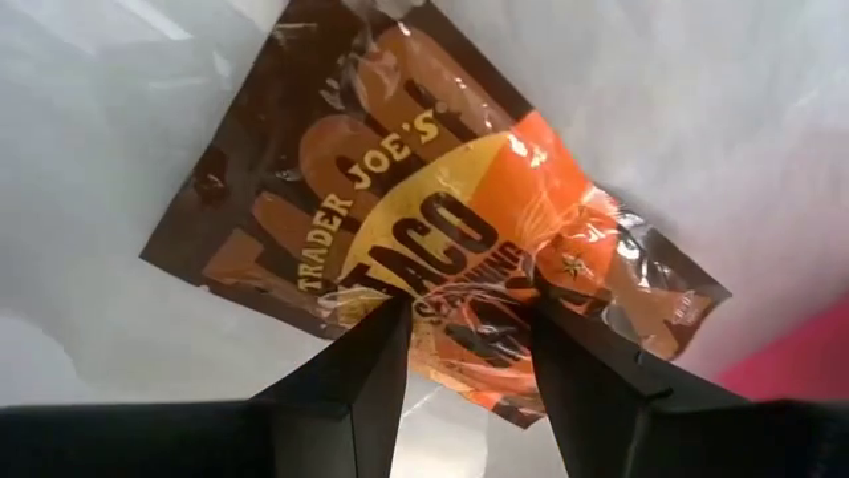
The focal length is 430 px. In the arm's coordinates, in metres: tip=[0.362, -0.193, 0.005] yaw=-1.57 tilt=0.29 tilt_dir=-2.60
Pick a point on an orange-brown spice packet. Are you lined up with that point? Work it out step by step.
Orange-brown spice packet: at (438, 213)
Spot straight below the gripper: (473, 311)
Offset right in the picture ~ -0.008 m
Offset up in the picture ~ 0.028 m
Picture right, in the arm's axes = (cos(yaw), sin(yaw)) = (cos(-1.57), sin(-1.57)) = (0.001, -1.000)
Picture up, in the arm's axes = (-sin(yaw), cos(yaw)) = (1.000, 0.001)
Move = offset right * picture right + offset up * picture up = -0.008 * (0.001, -1.000) + 0.028 * (1.000, 0.001) = (0.028, 0.008) m
Target = tip + move = (0.362, -0.193) + (0.028, 0.008) = (0.390, -0.185) m
Distance to move = sqrt(0.028**2 + 0.008**2) = 0.029 m
Lined up (within 0.02 m)? 0.029 >= 0.02, so no
